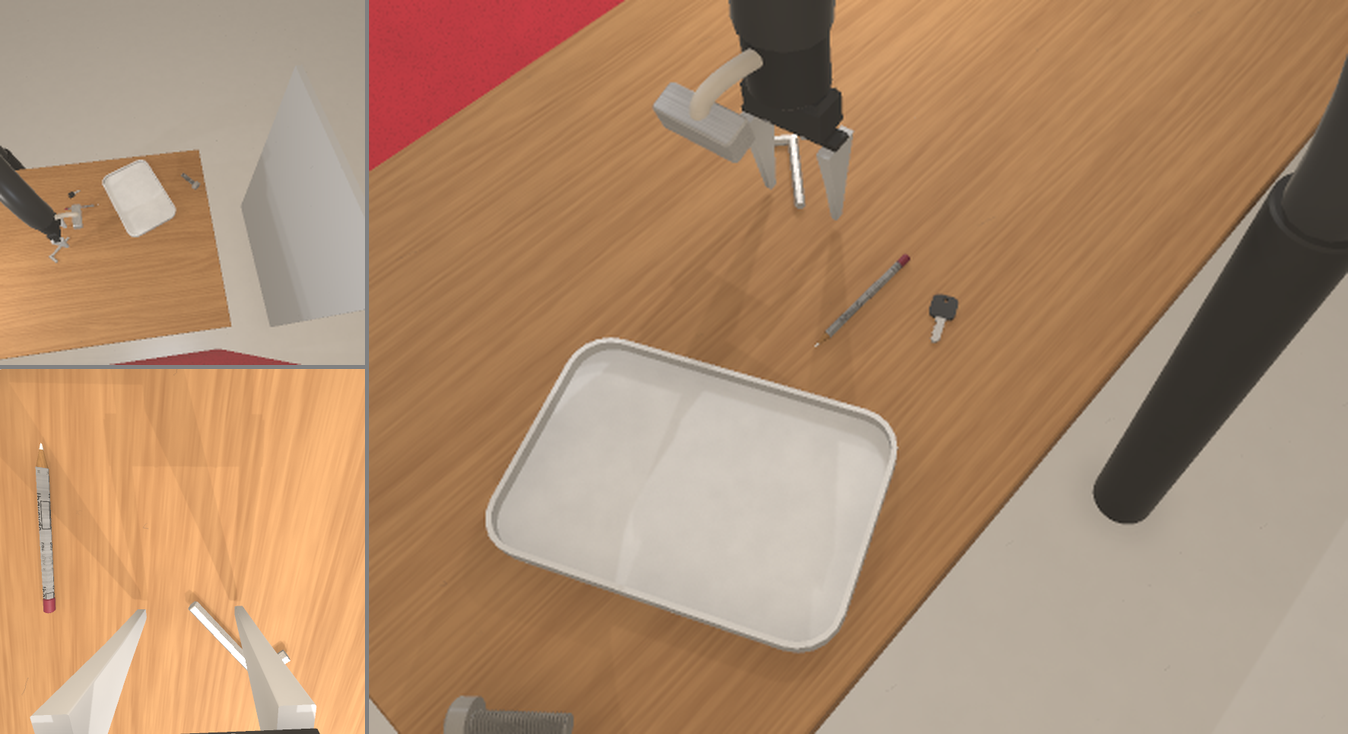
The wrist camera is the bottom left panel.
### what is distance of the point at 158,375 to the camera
13 cm

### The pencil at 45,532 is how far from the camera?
15 cm

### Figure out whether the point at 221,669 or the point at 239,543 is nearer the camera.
the point at 239,543

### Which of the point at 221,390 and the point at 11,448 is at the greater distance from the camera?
the point at 11,448

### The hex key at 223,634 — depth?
16 cm

